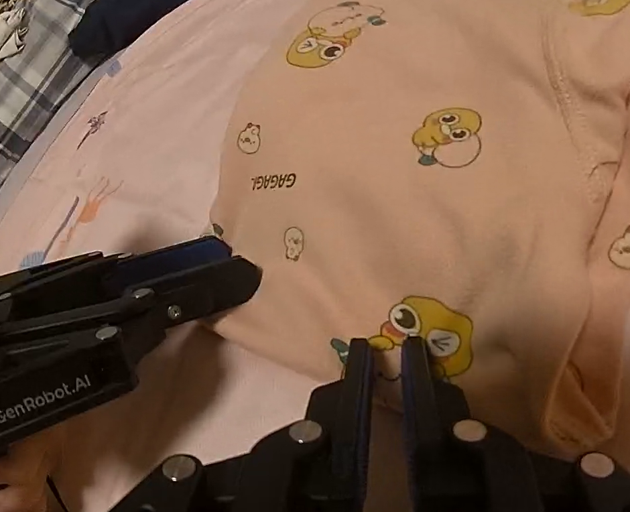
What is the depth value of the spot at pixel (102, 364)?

About 10.0 cm.

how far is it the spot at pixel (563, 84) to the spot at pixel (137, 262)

About 17.7 cm.

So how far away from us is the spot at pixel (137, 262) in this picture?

About 17.0 cm.

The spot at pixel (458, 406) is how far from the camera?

About 8.6 cm.

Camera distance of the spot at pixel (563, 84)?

About 10.0 cm.

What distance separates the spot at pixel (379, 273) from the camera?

About 12.6 cm.

